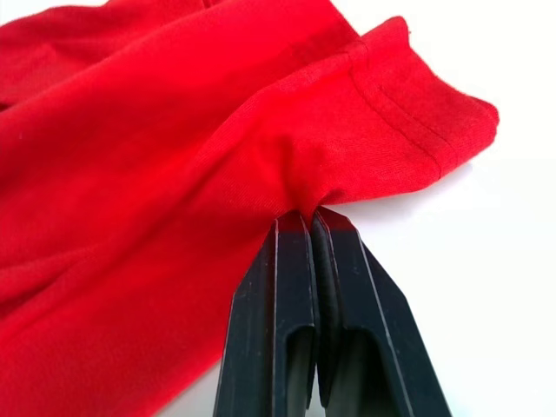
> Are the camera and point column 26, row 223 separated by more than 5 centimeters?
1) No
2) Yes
2) Yes
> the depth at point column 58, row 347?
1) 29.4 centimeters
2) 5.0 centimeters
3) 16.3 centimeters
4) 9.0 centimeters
4) 9.0 centimeters
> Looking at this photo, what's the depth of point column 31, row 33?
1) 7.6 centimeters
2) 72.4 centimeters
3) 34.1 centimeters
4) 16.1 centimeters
4) 16.1 centimeters
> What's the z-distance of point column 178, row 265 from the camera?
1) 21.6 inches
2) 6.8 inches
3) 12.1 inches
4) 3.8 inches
4) 3.8 inches
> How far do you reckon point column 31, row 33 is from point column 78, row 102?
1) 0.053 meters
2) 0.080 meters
2) 0.080 meters
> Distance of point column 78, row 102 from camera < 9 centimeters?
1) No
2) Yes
1) No
